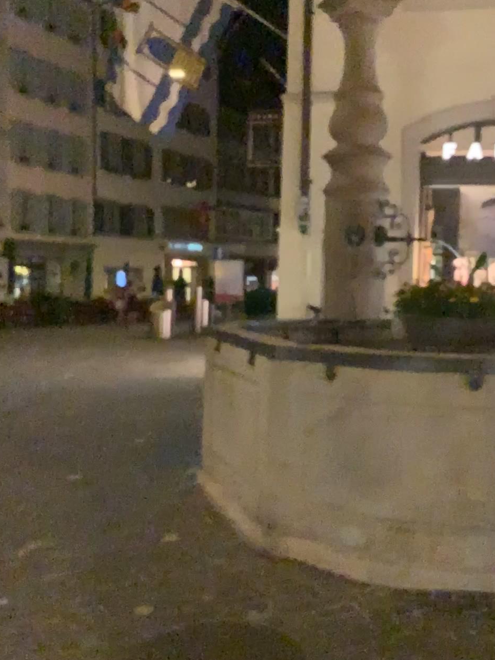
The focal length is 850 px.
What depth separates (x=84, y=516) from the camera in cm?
499

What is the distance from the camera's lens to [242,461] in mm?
4691

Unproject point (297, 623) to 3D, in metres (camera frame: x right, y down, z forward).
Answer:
(0.22, 1.25, 3.63)

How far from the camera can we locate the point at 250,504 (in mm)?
4651

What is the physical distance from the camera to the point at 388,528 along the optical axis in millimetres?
4103

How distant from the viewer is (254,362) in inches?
184

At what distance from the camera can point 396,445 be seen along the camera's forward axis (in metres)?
4.08

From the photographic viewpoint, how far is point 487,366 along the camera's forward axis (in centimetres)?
394

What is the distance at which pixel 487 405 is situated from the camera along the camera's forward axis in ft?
13.0

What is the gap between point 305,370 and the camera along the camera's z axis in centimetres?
441
